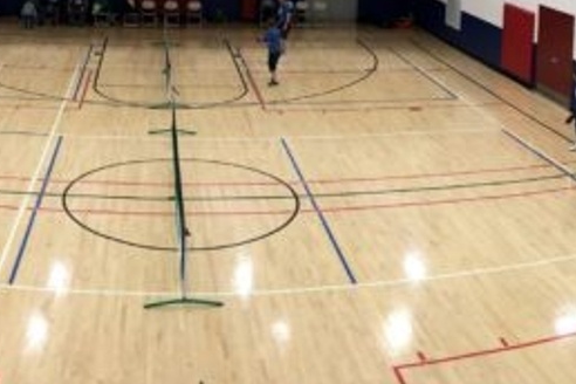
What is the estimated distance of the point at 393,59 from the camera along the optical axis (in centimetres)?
3125

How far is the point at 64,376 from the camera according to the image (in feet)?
34.5

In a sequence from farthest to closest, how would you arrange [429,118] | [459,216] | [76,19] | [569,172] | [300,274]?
[76,19] → [429,118] → [569,172] → [459,216] → [300,274]

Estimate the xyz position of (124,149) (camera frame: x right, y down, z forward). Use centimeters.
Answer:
(-300, -78, 1958)

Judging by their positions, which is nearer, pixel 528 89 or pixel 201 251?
pixel 201 251

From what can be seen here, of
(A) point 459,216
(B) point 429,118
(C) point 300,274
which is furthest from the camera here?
(B) point 429,118

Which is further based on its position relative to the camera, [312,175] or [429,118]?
[429,118]

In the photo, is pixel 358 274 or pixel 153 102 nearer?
pixel 358 274

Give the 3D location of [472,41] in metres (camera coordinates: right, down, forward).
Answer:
(5.32, -4.40, 31.81)

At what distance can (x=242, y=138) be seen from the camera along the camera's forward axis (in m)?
20.9

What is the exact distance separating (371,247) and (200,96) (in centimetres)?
1064

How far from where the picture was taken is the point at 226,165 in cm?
1890

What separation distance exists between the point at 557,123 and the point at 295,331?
13340 mm

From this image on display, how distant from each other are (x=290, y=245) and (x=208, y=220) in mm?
1523

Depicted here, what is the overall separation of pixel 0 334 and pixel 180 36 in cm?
2371

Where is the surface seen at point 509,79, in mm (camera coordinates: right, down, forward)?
(5705, -2961, 28564)

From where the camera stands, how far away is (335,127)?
22.4 metres

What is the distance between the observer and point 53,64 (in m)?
28.1

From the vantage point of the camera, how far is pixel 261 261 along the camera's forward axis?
1421 centimetres

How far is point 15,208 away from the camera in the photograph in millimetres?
15864

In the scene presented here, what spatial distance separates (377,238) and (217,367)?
494 centimetres

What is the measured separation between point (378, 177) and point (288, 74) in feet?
32.8

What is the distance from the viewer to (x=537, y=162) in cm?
2030
